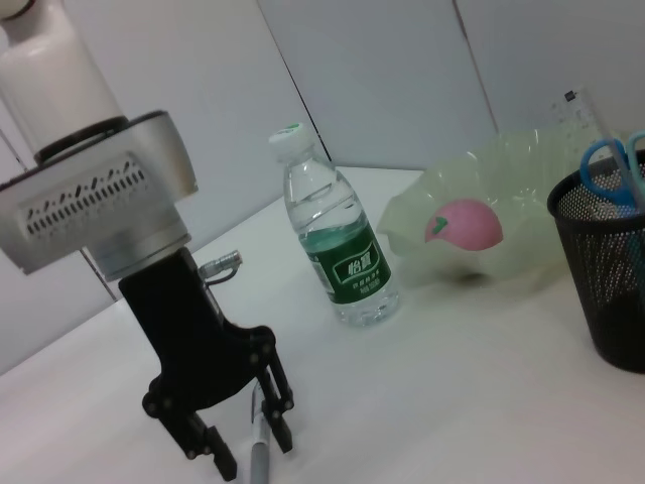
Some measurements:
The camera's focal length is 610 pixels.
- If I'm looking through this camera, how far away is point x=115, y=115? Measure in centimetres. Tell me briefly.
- Approximately 34.1 centimeters.
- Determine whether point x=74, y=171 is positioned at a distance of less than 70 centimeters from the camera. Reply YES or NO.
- YES.
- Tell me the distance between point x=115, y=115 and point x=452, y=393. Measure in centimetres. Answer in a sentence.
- They're about 27.4 centimeters apart.
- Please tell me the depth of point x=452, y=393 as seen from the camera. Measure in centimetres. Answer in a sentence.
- The camera is 41.2 centimeters from point x=452, y=393.
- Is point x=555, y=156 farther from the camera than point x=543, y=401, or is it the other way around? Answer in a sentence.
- It's point x=555, y=156.
